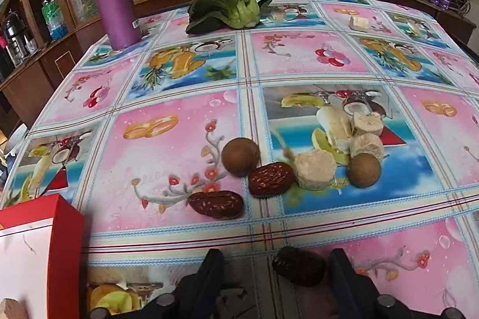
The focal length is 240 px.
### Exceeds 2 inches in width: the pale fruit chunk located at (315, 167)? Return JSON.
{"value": false}

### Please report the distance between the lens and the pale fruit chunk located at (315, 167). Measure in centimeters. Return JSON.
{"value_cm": 14.2}

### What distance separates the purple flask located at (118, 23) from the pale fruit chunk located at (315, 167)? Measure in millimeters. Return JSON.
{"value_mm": 404}

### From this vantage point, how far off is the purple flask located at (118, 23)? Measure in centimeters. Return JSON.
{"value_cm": 25.3}

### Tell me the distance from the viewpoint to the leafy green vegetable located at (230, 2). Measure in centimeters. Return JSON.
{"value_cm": 24.1}

